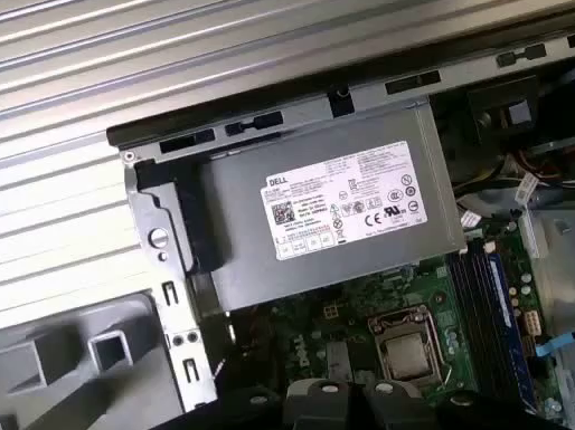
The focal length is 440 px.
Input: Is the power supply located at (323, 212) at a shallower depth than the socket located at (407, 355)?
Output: yes
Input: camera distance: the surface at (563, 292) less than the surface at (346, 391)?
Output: no
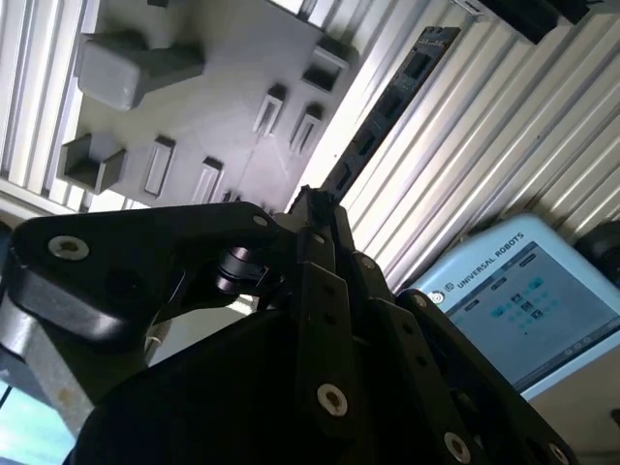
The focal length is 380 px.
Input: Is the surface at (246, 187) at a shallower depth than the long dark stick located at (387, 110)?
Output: no
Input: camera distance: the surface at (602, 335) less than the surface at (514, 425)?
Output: no
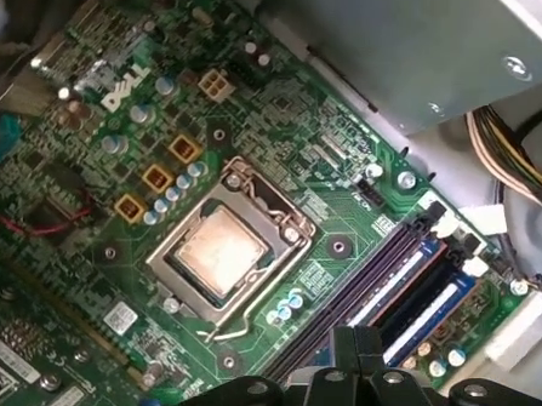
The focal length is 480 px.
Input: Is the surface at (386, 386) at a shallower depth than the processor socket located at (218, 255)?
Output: yes
